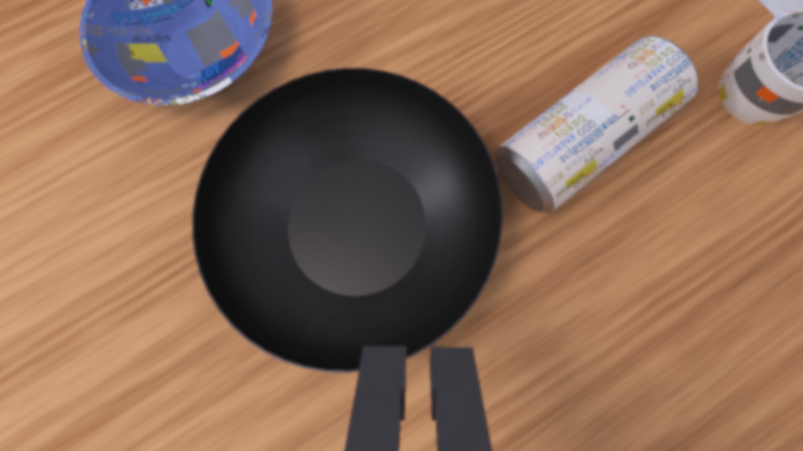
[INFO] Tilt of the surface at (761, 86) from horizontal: 88°
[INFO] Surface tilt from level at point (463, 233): 40°
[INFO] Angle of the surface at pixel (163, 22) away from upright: 47°
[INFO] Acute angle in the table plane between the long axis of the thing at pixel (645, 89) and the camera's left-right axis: 38°
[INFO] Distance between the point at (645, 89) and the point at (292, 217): 24.1 centimetres
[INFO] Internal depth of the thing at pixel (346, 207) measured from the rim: 5.2 centimetres
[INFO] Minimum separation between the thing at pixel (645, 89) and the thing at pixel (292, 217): 1.3 centimetres
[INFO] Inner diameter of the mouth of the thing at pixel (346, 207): 17.8 centimetres
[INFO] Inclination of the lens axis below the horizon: 78°
